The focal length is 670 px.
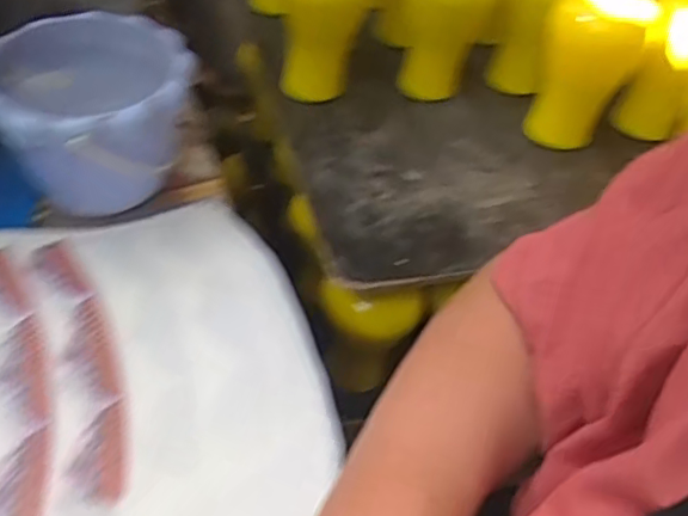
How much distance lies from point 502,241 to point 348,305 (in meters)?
0.166

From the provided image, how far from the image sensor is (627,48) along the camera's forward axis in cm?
74.0

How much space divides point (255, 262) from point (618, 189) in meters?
0.283

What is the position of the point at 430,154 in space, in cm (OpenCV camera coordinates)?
(9.8, -11.8, 76.9)

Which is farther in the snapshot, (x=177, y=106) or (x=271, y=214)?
(x=271, y=214)

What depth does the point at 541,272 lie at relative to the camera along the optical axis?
0.338 metres

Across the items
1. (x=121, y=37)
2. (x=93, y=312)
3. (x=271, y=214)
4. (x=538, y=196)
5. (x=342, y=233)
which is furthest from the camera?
(x=271, y=214)

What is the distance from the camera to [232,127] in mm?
1160

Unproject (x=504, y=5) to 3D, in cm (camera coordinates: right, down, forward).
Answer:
(20.2, -31.8, 84.6)

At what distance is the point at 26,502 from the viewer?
1.230 feet

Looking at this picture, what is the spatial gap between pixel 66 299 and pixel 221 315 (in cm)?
11.0

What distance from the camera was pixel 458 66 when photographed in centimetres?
99.4

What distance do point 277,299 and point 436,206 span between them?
27.2cm

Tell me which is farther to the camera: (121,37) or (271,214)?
(271,214)

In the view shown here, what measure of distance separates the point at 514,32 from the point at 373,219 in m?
0.411

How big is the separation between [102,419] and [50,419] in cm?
3.2

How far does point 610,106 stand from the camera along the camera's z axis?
31.96 inches

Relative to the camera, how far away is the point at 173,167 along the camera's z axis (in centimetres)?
57.2

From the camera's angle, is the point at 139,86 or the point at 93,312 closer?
the point at 93,312

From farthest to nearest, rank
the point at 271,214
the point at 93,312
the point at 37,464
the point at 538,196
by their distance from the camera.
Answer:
1. the point at 271,214
2. the point at 538,196
3. the point at 93,312
4. the point at 37,464

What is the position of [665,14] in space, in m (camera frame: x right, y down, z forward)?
(0.330, -0.251, 0.706)

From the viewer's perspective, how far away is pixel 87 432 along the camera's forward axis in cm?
40.6

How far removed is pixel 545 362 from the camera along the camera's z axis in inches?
12.65
